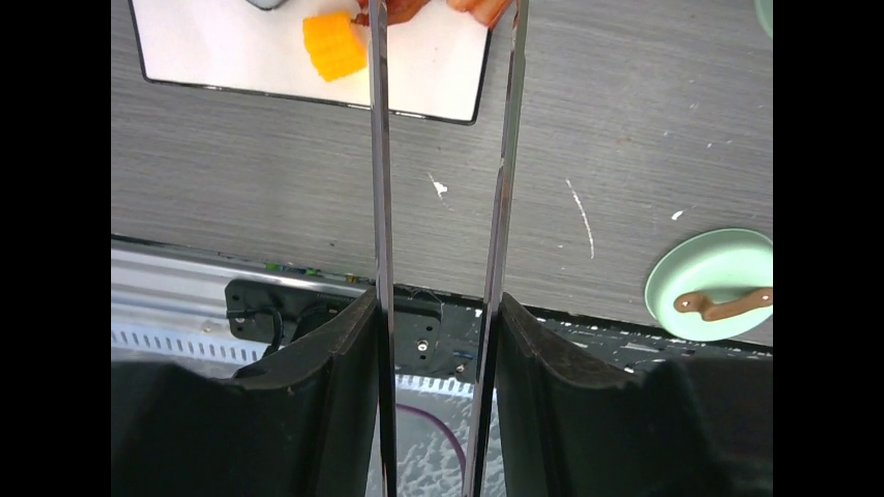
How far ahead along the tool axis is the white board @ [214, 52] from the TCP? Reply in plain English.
Counting only the direction the gripper points, the white board @ [214, 52] is ahead of the jaw tips by 0.168m.
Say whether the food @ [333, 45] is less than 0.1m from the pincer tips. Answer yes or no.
No
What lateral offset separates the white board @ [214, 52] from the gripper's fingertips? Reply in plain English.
The side offset from the fingertips to the white board @ [214, 52] works out to 0.138m to the left.
